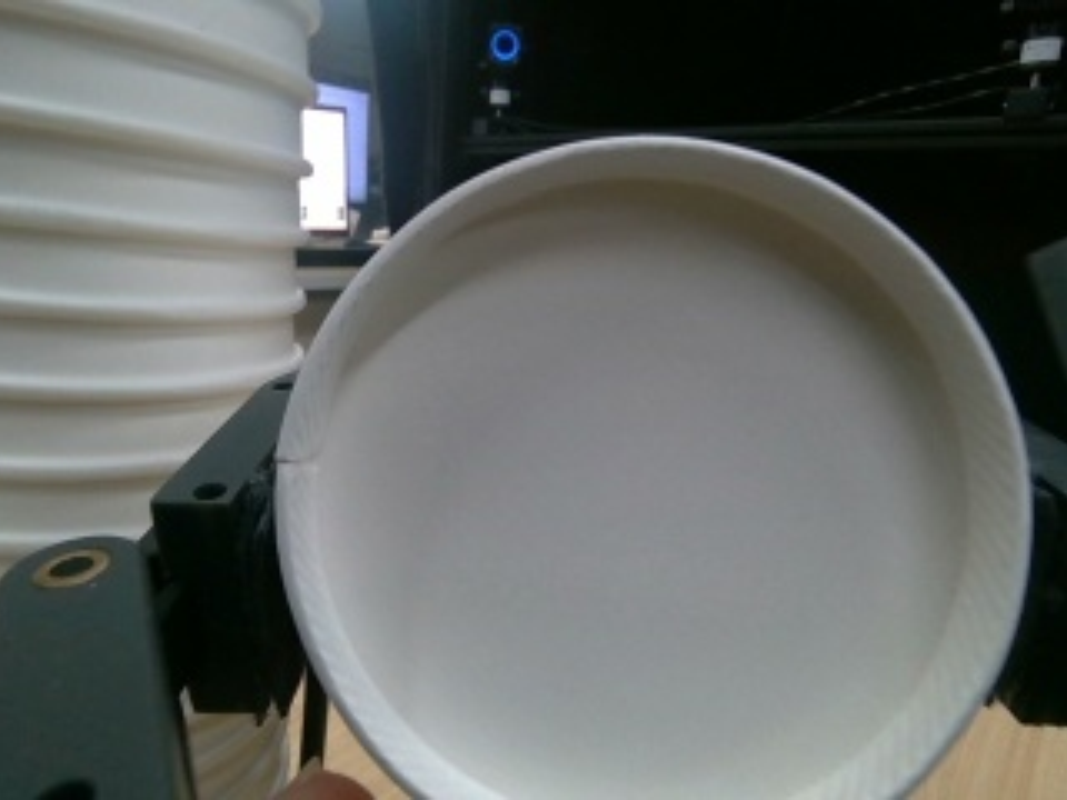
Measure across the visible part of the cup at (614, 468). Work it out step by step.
Real size: about 7.3 cm
Endpoints: (278, 468), (1028, 468)
Apparent size = 1028 - 278 = 750 px
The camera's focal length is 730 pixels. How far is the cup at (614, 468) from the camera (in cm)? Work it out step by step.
Distance from the camera = focal length * real size / apparent size = 730 * 7.3 / 750 = 7.1 cm
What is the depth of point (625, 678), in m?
0.076
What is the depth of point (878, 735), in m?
0.073
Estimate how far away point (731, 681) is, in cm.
7.6
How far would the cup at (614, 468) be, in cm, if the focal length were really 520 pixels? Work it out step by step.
Distance from the camera = focal length * real size / apparent size = 520 * 7.3 / 750 = 5.1 cm
